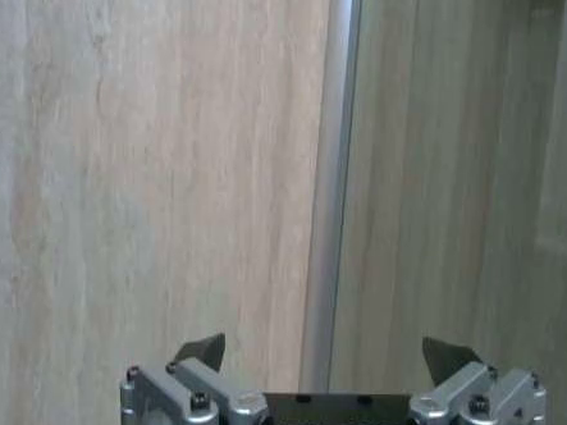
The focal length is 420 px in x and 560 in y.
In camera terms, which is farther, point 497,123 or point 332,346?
point 332,346

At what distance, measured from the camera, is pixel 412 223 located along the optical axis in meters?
0.602

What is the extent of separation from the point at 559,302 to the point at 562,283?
1.7 centimetres

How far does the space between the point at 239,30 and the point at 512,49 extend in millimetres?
353

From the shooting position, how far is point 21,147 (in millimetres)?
411

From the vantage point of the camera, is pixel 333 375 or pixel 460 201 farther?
pixel 333 375

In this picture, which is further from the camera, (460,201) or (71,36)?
(460,201)

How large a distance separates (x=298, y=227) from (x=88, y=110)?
0.341 meters

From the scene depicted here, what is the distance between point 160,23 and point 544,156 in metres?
0.470

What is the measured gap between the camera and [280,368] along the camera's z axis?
0.694m

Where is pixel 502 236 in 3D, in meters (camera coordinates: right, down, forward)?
(0.281, 0.023, 0.524)

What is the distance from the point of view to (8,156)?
40.6 cm

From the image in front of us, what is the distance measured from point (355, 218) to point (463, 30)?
0.257 m

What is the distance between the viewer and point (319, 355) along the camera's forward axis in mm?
691

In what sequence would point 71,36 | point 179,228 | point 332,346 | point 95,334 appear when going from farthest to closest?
point 332,346 > point 179,228 > point 95,334 > point 71,36

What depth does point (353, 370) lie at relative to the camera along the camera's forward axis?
2.187 feet

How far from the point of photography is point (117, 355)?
1.654 ft

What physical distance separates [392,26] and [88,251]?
0.476 m

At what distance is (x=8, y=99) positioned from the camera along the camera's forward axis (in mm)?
400

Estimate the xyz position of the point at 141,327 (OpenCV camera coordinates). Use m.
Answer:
(-0.173, 0.104, 0.519)

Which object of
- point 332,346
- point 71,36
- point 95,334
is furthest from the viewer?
point 332,346

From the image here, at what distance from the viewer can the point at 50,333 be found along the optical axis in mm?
452

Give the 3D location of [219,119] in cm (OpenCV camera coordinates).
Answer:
(-8.4, -9.2, 55.5)
